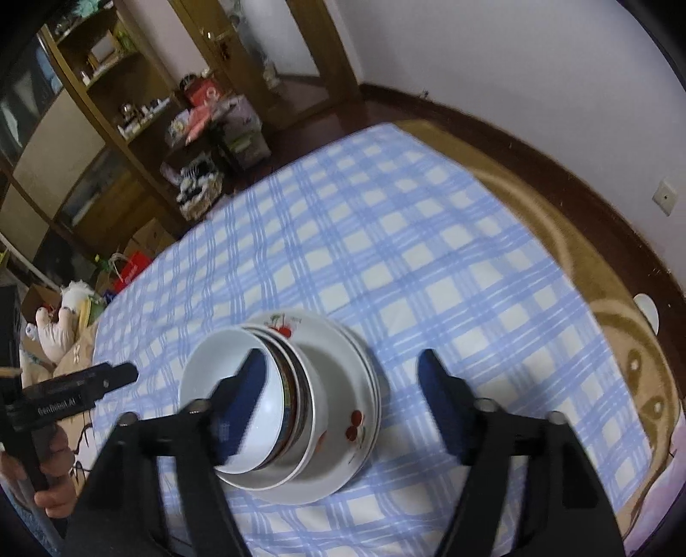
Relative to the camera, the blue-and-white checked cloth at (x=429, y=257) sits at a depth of 270 millimeters.
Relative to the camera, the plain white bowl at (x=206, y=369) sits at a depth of 198 millimeters.
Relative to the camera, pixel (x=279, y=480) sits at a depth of 143 millimeters.
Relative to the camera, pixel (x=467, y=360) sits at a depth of 206 millimeters.
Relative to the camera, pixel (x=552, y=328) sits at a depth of 192 millimeters.
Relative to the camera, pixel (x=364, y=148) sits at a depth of 418 millimeters.
